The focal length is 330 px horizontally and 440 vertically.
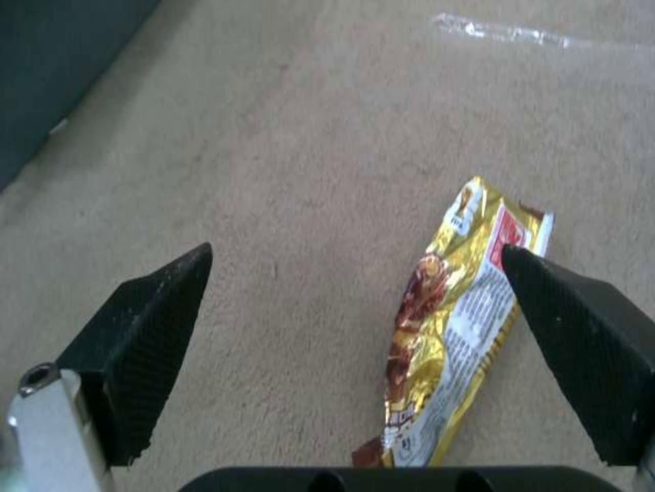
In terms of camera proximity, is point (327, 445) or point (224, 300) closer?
point (327, 445)

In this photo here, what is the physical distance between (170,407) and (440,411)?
0.636 ft

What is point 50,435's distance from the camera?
0.061 metres

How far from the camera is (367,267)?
26.6 cm

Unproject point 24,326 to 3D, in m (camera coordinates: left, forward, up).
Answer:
(0.281, 0.307, -0.056)

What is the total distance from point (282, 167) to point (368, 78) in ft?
0.372

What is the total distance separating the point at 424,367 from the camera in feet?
0.696

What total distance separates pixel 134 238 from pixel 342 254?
20.7cm

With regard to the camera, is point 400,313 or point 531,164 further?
point 531,164

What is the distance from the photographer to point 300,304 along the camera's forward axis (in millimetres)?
265

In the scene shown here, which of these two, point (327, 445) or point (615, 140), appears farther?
point (615, 140)

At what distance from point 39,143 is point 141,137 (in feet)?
0.467

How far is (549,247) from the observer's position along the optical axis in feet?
0.796

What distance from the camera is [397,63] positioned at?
341 millimetres

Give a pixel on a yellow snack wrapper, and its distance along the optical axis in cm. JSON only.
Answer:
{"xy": [450, 321], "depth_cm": 22.2}

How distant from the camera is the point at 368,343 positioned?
0.246 m

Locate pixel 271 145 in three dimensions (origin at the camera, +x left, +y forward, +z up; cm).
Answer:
(5.5, 32.7, 7.4)

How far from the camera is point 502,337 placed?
0.217 m
